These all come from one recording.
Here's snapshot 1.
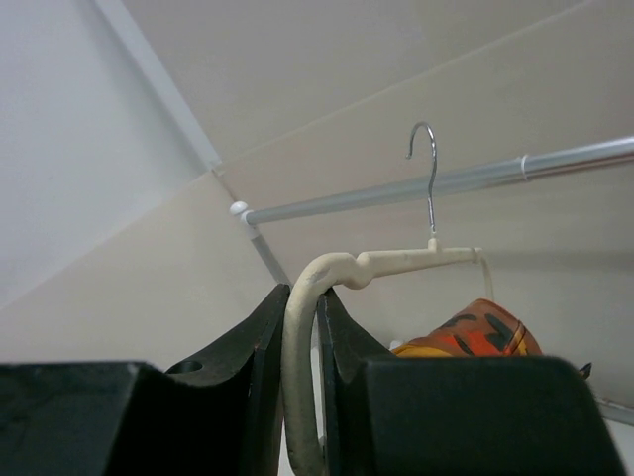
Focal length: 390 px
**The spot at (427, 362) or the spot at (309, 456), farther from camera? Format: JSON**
{"answer": "spot at (309, 456)"}

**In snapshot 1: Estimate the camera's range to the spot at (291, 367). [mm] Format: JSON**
{"answer_mm": 118}

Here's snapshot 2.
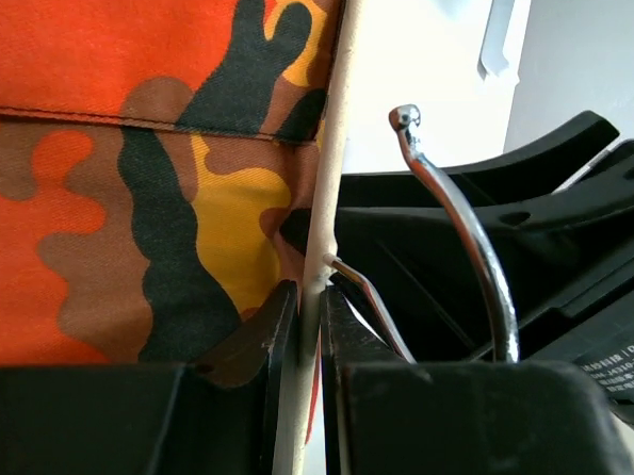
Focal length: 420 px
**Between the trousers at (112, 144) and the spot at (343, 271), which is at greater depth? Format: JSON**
{"answer": "spot at (343, 271)"}

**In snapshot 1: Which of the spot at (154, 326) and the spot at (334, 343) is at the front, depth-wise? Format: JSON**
{"answer": "spot at (334, 343)"}

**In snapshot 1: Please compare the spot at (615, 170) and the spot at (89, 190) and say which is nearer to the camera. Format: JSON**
{"answer": "spot at (615, 170)"}

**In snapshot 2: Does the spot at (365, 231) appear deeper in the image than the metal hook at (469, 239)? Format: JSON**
{"answer": true}

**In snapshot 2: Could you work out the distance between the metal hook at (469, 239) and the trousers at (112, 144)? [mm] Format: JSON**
{"answer_mm": 99}

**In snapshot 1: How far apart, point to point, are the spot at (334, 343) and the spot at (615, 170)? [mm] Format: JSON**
{"answer_mm": 458}

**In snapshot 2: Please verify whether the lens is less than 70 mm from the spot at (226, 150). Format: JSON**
{"answer": false}

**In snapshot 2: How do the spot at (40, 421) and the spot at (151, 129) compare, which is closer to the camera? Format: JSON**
{"answer": "spot at (40, 421)"}

